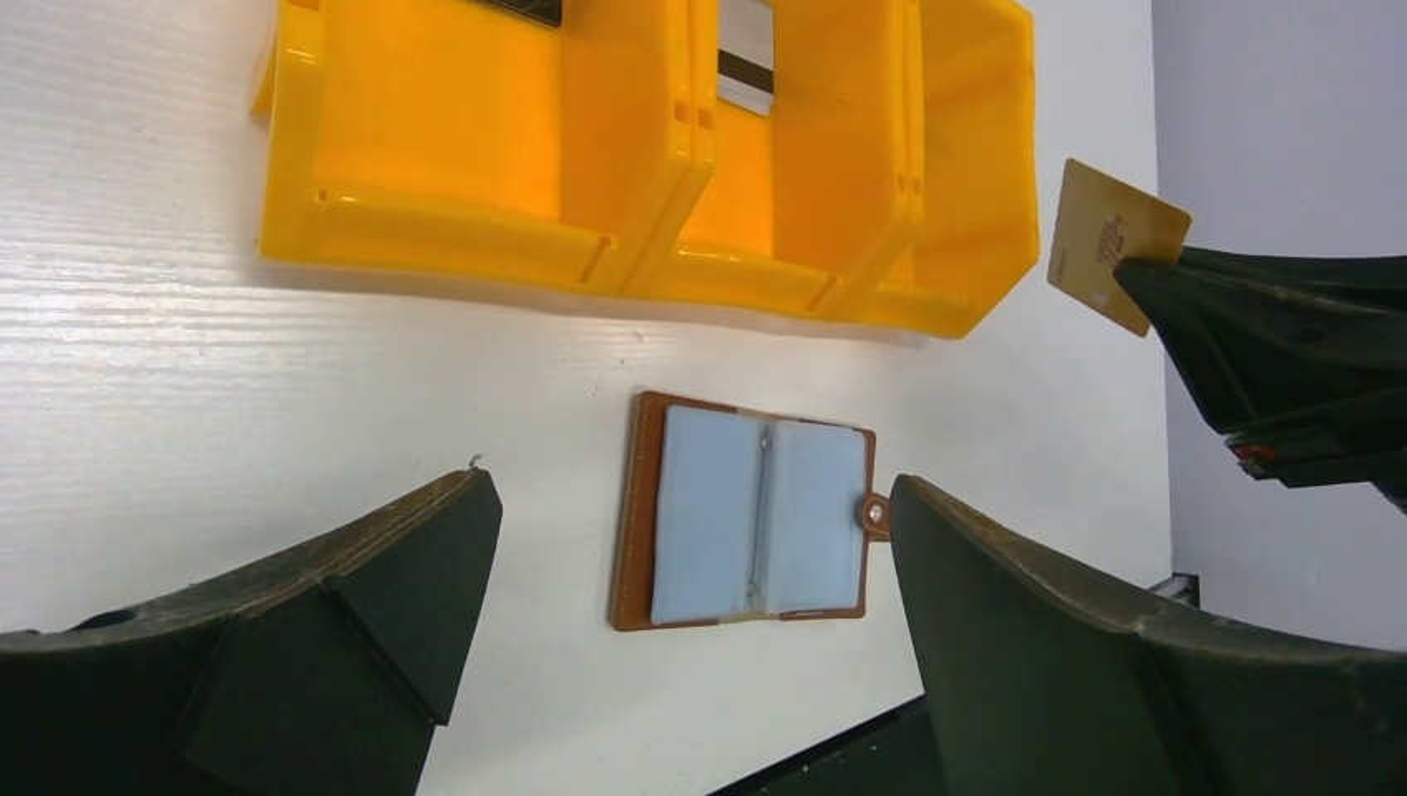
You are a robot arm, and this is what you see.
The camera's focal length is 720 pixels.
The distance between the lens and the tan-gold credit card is 297 mm.
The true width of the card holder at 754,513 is 101 mm.
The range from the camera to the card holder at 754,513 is 353 mm.
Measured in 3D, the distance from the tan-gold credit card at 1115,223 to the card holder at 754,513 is 203 mm.
